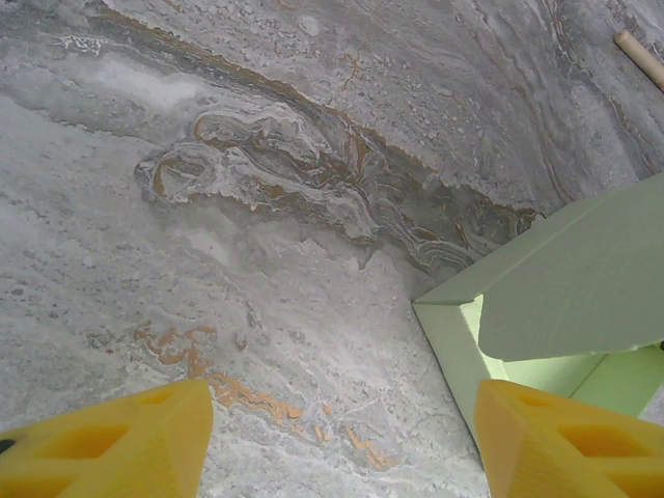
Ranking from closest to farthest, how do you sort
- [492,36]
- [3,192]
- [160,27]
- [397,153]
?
[3,192], [160,27], [397,153], [492,36]

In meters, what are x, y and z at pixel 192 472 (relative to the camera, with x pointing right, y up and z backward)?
(-0.030, -0.046, -0.084)

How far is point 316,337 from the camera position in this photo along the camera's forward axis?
17.2 centimetres

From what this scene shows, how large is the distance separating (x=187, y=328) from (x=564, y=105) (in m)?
0.287

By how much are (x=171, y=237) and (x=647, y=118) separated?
1.288 ft

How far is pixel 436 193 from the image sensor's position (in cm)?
21.5

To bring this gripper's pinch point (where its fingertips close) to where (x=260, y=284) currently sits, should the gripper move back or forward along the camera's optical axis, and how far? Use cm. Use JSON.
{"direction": "forward", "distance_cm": 7.1}

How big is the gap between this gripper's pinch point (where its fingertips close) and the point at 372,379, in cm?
9.3

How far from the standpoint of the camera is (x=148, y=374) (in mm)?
140

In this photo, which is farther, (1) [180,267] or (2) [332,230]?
(2) [332,230]

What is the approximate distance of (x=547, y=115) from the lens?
273 millimetres

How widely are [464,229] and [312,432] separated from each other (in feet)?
0.423

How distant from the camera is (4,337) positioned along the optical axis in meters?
0.123

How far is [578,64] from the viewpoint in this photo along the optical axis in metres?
0.301

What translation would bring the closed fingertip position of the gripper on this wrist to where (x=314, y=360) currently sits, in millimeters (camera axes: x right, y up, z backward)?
(-11, -11, -77)

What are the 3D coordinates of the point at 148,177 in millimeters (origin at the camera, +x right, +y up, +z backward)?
(-69, 26, -149)

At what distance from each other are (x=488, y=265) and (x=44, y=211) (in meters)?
0.189

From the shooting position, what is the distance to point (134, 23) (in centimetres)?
15.3

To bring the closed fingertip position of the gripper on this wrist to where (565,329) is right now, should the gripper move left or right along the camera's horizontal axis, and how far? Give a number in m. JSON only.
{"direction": "right", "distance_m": 0.072}

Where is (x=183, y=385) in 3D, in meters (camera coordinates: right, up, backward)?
(-0.032, -0.028, -0.085)

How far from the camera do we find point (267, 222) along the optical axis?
0.168 metres

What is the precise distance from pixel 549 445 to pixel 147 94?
6.44 inches

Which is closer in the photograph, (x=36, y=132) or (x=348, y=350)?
(x=36, y=132)

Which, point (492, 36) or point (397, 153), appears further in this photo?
point (492, 36)

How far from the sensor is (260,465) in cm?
15.4

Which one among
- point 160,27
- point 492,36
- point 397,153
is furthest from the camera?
point 492,36

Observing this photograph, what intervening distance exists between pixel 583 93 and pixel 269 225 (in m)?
0.269
